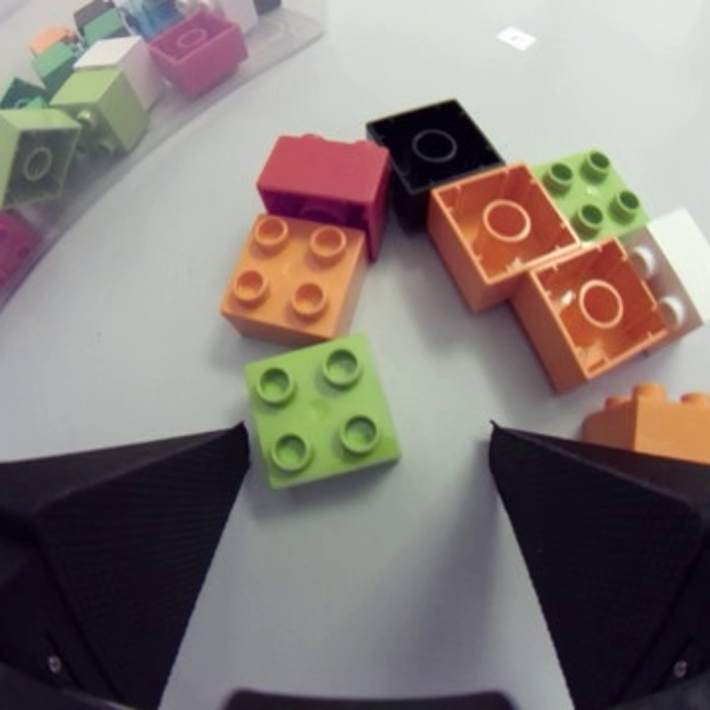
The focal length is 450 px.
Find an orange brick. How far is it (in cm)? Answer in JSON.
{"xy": [661, 426], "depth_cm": 8.4}
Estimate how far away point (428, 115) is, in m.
0.129
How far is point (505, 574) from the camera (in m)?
0.102
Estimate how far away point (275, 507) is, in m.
0.112
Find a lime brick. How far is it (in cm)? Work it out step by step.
Position in the image: (324, 411)
Edges: (253, 432), (382, 395)
Size in the image = √((382 − 253)² + (432 − 395)²) = 134 px
Actual size ≈ 3.2 cm
Depth = focal length × actual size / size in the image = 450 × 3.2 / 134 = 10.7 cm
